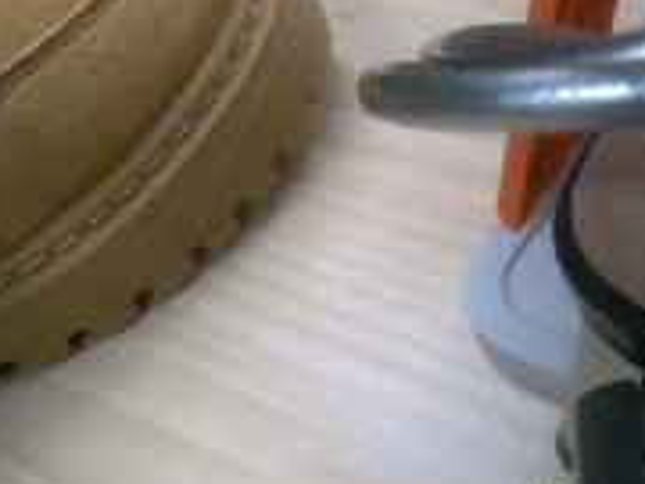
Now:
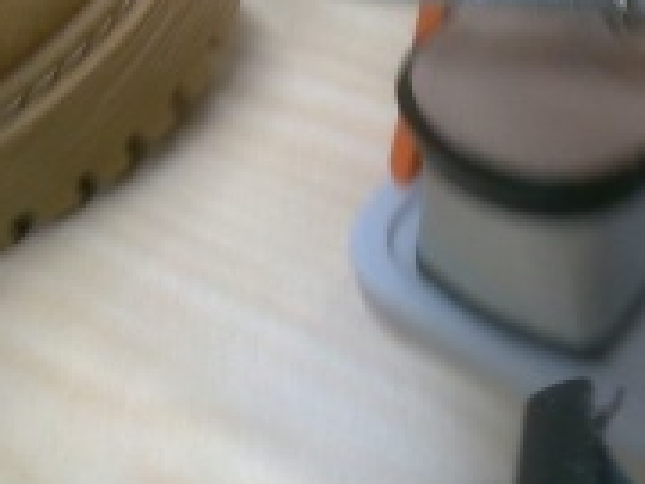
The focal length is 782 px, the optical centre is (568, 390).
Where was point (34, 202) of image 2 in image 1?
[153, 279]
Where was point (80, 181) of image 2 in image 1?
[194, 252]
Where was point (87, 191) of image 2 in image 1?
[200, 261]
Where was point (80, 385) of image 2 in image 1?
[213, 457]
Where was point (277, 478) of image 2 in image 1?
out of view
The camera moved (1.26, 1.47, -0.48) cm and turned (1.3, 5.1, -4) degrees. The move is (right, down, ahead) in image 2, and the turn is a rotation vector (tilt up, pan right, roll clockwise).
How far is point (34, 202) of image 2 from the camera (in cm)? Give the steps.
Match in image 1: (153, 279)
Lens distortion: small
With the camera's turn undone = (153, 279) rotated by (-1.3, -5.1, 4) degrees = (70, 259)
Parallax in y = 259 - 202 = 57 px
Pixels from centre = 259 - 390 = -131 px
Depth = (focal length · move down - pixels from centre · move ahead) / parallax = (782 · 1.47 - (-131) · (-0.48)) / 57 = (1149.54 - 62.88) / 57 = 1086.66 / 57 = 19.1 cm
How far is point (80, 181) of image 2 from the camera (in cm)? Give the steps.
Match in image 1: (194, 252)
Lens distortion: small
With the camera's turn undone = (194, 252) rotated by (-1.3, -5.1, 4) degrees = (117, 235)
Parallax in y = 235 - 181 = 54 px
Pixels from centre = 235 - 390 = -155 px
Depth = (focal length · move down - pixels from centre · move ahead) / parallax = (782 · 1.47 - (-155) · (-0.48)) / 54 = (1149.54 - 74.4) / 54 = 1075.14 / 54 = 19.9 cm
